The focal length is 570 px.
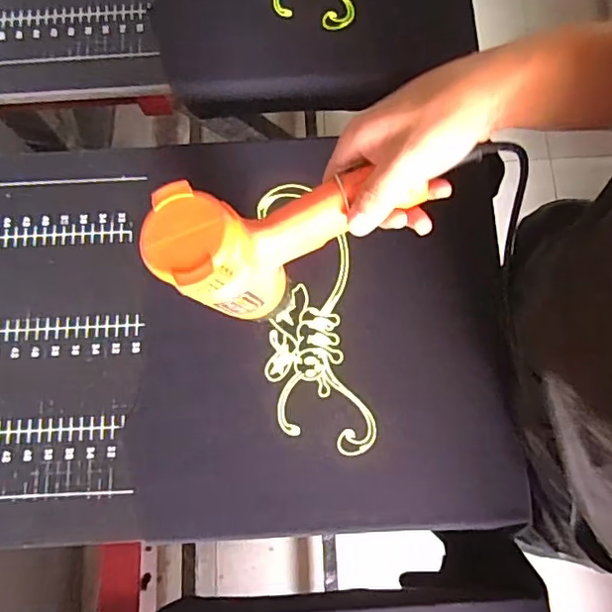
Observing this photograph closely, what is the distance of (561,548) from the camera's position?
535 mm

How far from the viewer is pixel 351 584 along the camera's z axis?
77.7 centimetres

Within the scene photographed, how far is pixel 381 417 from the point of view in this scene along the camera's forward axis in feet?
1.784

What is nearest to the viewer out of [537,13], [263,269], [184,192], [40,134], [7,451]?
[184,192]

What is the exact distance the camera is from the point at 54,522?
539 millimetres

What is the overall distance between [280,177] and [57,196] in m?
0.239

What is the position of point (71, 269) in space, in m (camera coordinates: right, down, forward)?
(-0.242, -0.038, 0.599)

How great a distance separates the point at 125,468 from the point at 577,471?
1.302ft

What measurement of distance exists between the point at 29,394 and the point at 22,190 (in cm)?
21.9

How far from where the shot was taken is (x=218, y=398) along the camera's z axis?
560mm

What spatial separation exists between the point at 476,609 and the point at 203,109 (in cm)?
60.7

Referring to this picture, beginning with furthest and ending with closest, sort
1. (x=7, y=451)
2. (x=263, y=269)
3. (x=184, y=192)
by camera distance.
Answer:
(x=7, y=451) > (x=263, y=269) > (x=184, y=192)

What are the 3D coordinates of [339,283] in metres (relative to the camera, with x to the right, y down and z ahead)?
(0.034, -0.023, 0.567)

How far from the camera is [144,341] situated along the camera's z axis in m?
0.574

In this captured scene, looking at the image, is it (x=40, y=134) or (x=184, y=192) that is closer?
(x=184, y=192)

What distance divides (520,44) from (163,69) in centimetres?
44.8

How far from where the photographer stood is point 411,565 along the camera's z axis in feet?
2.544

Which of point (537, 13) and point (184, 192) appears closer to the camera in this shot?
point (184, 192)

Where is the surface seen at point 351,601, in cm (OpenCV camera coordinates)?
(4.2, 26.9, 51.8)

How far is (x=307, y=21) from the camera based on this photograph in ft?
2.187

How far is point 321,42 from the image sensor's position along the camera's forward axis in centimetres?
66.4

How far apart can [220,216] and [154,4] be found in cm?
47.2

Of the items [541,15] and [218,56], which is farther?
[541,15]
